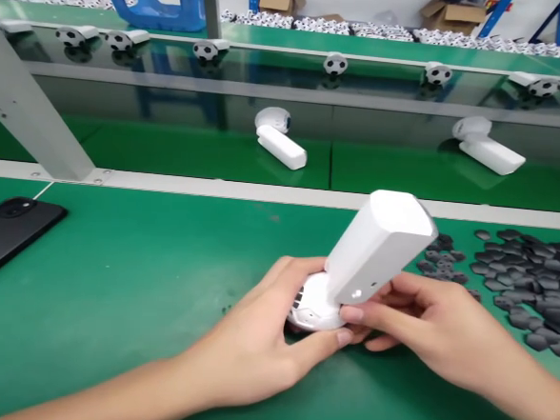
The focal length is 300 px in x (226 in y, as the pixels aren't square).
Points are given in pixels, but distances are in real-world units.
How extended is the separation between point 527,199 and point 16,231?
2.280 feet

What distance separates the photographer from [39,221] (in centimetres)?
34.3

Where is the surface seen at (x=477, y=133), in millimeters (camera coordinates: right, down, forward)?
(349, -179, 502)

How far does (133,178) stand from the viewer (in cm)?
40.0

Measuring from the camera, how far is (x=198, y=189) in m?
0.38

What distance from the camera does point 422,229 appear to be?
0.487ft

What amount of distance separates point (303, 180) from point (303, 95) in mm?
500

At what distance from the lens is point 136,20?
0.90 m

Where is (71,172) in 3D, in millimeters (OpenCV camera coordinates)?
(-264, -64, 379)

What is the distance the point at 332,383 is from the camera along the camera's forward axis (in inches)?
10.23

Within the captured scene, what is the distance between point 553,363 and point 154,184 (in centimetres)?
49.1

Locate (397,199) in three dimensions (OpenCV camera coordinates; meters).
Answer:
(0.068, -0.009, 0.168)

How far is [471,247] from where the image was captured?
36.9 centimetres

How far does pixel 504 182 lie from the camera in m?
0.51

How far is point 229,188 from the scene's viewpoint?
15.06 inches
